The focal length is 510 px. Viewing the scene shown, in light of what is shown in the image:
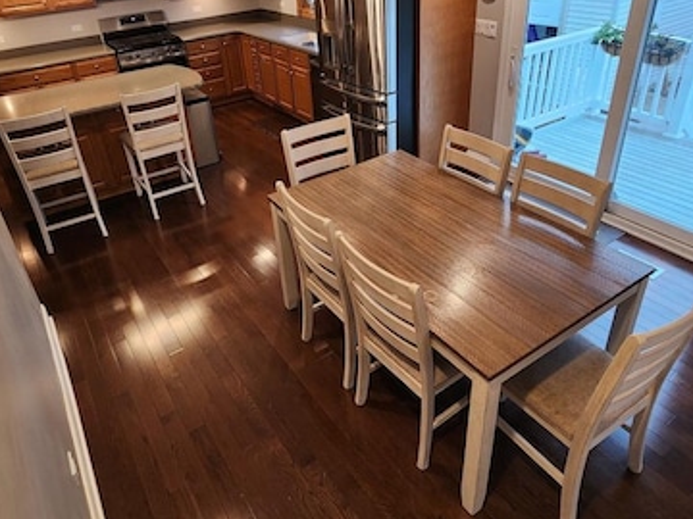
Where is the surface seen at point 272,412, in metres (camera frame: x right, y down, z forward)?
(-0.35, 0.69, 2.41)

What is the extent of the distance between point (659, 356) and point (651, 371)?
10 cm

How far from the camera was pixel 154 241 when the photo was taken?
3658mm

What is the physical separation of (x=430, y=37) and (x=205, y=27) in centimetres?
346

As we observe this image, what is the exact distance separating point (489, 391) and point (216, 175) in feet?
11.3

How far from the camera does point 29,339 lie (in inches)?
79.1

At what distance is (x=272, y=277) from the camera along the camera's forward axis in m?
3.23

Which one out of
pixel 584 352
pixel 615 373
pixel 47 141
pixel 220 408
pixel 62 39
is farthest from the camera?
pixel 62 39

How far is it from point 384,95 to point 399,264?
2.16m

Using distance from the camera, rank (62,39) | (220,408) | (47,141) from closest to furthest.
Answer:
(220,408) < (47,141) < (62,39)

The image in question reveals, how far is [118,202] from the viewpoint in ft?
13.7

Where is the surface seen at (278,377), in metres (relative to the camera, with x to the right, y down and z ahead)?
(-0.34, 0.57, 2.57)

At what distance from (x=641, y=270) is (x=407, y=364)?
0.91 metres

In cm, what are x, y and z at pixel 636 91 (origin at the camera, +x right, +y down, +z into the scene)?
(179, -106, 319)

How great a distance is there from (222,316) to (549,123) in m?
3.36

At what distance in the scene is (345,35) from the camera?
3.81 m

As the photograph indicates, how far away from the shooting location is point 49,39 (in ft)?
16.9

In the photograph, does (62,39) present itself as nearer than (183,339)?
No

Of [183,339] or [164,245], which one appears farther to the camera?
[164,245]

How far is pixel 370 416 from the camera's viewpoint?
238 centimetres

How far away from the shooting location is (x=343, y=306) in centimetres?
225

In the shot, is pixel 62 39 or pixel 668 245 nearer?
pixel 668 245

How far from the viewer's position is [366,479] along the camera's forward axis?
2.14 meters
